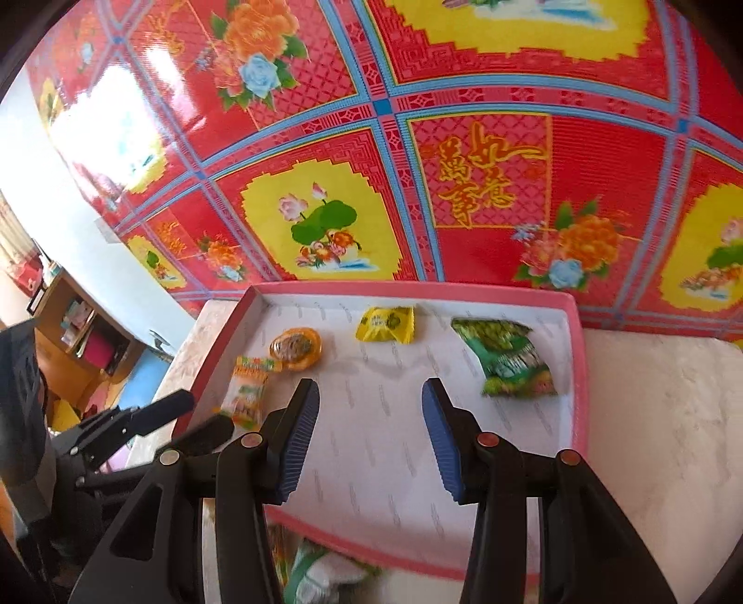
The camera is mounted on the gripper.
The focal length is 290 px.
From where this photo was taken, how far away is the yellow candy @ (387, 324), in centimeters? The camera is 20.3 centimeters from the yellow candy @ (387, 324).
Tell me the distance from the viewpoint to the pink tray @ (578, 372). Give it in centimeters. 12.9 centimeters from the camera.
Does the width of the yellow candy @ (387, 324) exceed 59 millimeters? no
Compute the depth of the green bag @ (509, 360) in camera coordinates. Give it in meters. About 0.144 meters.
